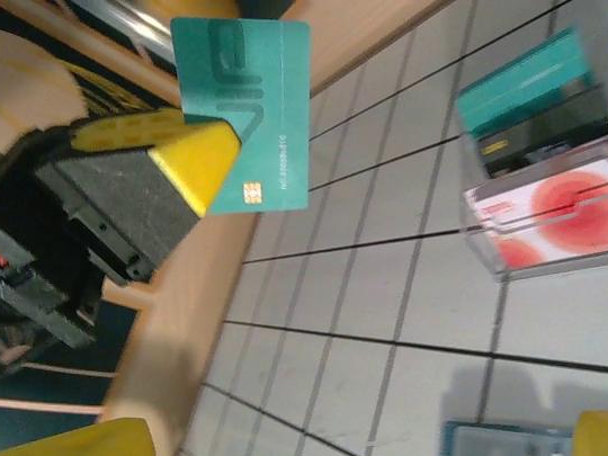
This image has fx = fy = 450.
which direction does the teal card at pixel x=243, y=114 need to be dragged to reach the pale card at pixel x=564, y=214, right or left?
Right
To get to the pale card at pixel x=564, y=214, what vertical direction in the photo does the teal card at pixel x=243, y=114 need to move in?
Down
